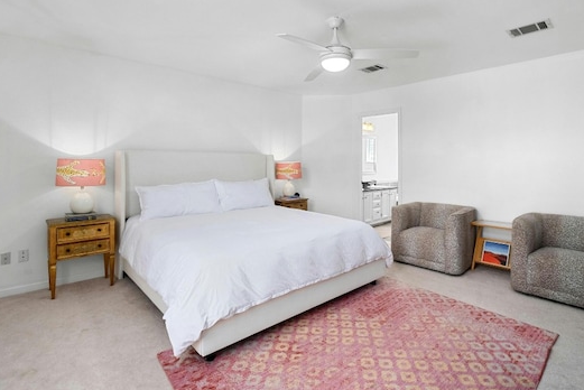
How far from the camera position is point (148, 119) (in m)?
3.96

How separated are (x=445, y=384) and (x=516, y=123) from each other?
3.34 metres

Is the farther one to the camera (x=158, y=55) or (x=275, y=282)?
(x=158, y=55)

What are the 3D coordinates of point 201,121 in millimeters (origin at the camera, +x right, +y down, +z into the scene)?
(-1270, -1031, 4415)

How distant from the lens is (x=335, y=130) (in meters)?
5.72

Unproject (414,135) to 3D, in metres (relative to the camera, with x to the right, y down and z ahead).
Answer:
(1.88, -0.93, 4.91)

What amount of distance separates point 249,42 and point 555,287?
376cm

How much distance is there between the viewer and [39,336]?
244 cm

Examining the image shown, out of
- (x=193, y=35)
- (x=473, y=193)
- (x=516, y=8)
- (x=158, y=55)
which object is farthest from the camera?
(x=473, y=193)

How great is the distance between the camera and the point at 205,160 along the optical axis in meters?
4.34

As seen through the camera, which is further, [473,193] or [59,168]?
[473,193]

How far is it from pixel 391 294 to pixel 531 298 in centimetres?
133

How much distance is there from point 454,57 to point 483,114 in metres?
0.97

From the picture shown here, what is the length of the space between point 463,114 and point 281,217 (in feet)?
9.60

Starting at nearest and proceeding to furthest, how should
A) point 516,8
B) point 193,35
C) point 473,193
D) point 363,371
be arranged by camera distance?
1. point 363,371
2. point 516,8
3. point 193,35
4. point 473,193

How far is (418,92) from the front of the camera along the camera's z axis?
15.7ft

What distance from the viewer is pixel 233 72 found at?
13.8ft

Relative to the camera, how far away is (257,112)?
5.02m

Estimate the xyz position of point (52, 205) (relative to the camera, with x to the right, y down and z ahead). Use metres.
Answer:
(-2.55, 0.11, 3.38)

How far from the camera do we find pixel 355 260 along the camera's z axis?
298 cm

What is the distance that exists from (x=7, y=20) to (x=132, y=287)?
2.73 m

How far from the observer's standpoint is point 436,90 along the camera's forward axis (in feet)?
15.1

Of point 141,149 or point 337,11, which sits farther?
point 141,149
